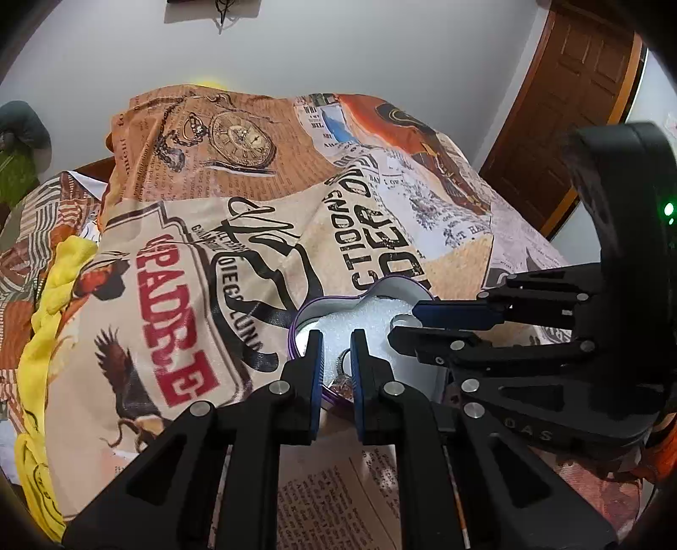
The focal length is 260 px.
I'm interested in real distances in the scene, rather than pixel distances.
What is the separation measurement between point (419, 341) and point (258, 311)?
103 millimetres

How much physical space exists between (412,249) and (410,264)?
1.8 centimetres

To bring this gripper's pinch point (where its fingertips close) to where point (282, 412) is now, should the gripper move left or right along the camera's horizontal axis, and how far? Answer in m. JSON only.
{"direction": "left", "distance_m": 0.018}

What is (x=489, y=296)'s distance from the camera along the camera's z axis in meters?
0.13

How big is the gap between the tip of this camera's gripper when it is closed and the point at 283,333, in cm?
5.2

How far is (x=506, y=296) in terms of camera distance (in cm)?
12.5

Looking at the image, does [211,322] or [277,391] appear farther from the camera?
[211,322]

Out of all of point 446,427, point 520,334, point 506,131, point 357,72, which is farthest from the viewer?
point 506,131

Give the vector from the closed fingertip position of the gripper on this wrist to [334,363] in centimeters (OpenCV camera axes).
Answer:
(-0.2, 1.7, 1.1)

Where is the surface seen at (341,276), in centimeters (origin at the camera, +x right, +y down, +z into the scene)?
(0.2, 0.3, 20.4)

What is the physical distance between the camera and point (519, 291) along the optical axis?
12.2 centimetres

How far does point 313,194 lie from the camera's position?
1.101ft

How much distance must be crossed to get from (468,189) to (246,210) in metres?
0.41

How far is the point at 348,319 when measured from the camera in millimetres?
164

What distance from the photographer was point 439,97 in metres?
1.32

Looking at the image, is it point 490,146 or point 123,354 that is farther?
point 490,146

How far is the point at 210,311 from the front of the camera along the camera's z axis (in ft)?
0.51

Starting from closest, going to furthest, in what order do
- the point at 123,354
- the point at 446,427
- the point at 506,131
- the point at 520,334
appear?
1. the point at 446,427
2. the point at 123,354
3. the point at 520,334
4. the point at 506,131

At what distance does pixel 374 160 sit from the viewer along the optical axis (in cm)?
34.2

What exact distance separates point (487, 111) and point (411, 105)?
776mm

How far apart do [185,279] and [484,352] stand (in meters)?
0.18

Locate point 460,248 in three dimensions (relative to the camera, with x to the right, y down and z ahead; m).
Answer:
(0.120, -0.024, 0.237)

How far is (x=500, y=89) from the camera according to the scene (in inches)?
52.65

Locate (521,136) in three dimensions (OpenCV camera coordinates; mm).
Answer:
(1395, -1040, 1418)

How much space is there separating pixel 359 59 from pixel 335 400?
4.765 ft

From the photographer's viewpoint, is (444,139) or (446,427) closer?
(446,427)

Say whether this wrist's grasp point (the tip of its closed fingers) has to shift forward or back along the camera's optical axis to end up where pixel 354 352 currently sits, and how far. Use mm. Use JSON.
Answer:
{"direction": "back", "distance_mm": 28}
